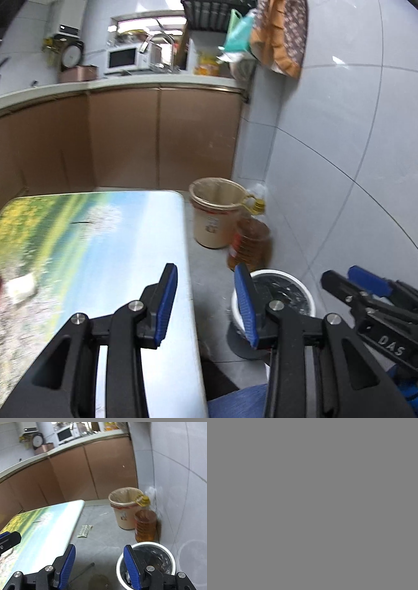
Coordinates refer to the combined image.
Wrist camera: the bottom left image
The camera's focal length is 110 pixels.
Of the two, the big oil bottle at x=145, y=525 and the white bin at x=149, y=543, the farther is the big oil bottle.
Along the camera's viewing axis, the beige lined bin at x=123, y=507 is 0.759 m out.
The estimated depth of the table at x=39, y=525 from the camera is 0.416 m.
In this photo, of the spot at x=190, y=559 and the flat wrapper at x=85, y=531, the one closer to the camera is the spot at x=190, y=559.
Ranking the spot at x=86, y=490 and the spot at x=8, y=527 by depth, the farther comes out as the spot at x=86, y=490.
The distance from the camera to the spot at x=18, y=576 is 0.051 m.
The distance between the lens and the spot at x=192, y=538 is 0.231 m.
The estimated depth of the spot at x=84, y=429 from the camera is 1.363 m.
